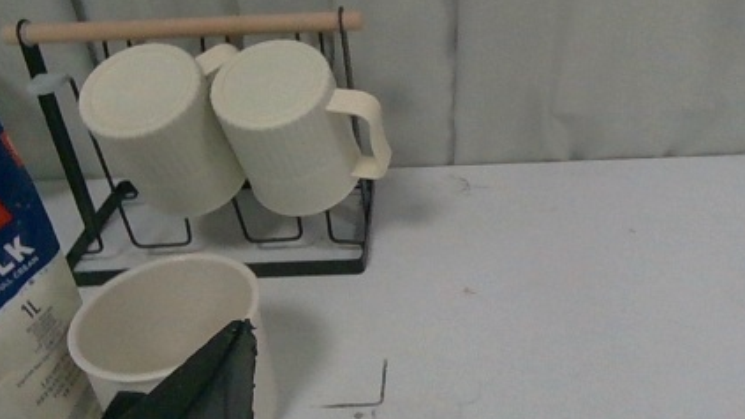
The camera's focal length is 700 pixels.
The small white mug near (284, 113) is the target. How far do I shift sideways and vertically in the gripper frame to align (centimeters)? It's 11.0 centimetres to the left and 11.1 centimetres down in the gripper's frame.
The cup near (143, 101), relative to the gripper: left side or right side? Hmm, left.
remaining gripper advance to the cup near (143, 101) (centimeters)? 30.7 centimetres more.
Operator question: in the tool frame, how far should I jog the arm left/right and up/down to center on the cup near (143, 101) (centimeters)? To line the gripper up with the cup near (143, 101) in its own frame, it should move 19.6 centimetres to the left and 10.6 centimetres down.
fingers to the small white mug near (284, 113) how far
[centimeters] The gap is 33.8 centimetres.
